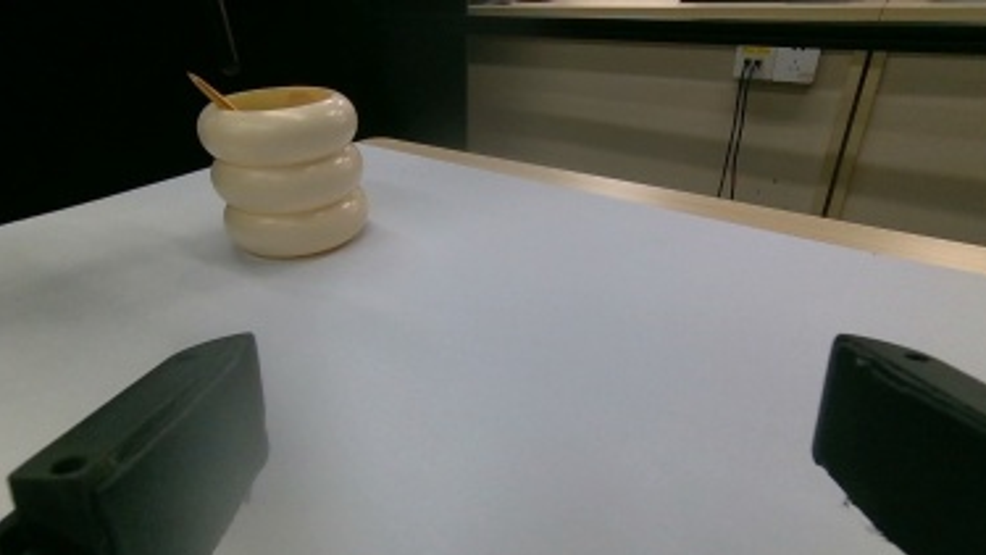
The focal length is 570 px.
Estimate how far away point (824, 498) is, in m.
0.209
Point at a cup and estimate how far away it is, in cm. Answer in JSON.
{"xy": [285, 172], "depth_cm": 36.4}
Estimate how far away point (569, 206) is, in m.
0.465
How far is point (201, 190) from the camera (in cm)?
53.3
